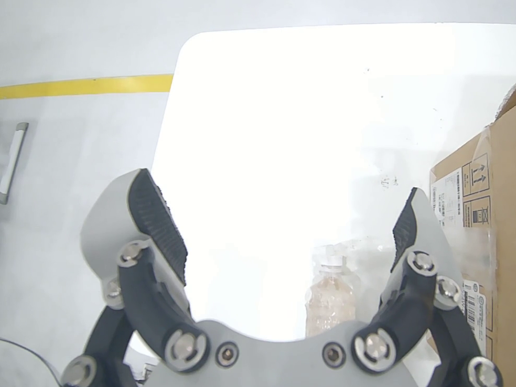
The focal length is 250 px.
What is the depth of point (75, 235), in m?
1.17
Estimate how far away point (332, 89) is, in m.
0.43
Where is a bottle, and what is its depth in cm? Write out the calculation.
Position in the image: (331, 305)
Edges: (309, 295), (355, 297)
Size in the image = sqrt((355 - 309)^2 + (297 - 295)^2) = 46 px
Actual size: about 6.0 cm
Distance = focal length * actual size / size in the image = 250 * 6.0 / 46 = 32.6 cm
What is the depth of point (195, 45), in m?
0.51
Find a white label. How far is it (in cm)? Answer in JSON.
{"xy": [447, 190], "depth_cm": 29.3}
